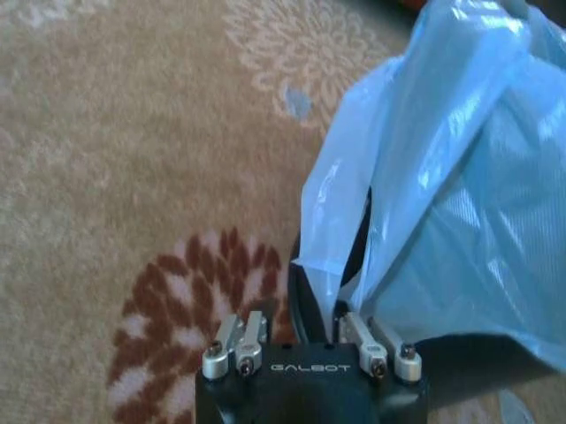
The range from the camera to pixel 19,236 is 10.6 in.
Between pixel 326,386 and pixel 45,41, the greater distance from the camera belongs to pixel 45,41.
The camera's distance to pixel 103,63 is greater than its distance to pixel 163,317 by 4.3 in.
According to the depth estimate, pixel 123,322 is 10.6 in from the camera.
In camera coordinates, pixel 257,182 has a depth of 15.9 in.
